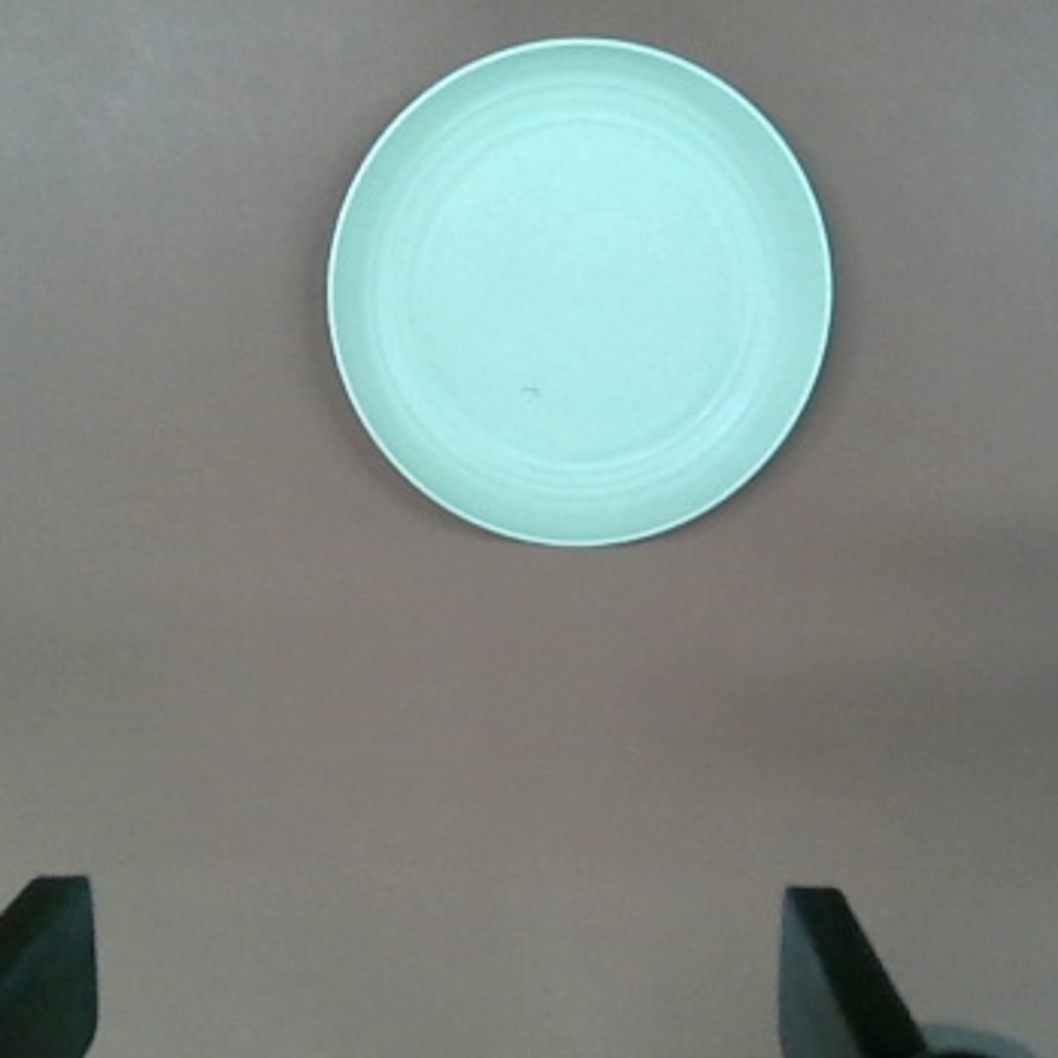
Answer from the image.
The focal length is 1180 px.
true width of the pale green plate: 23 cm.
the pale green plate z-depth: 54 cm.
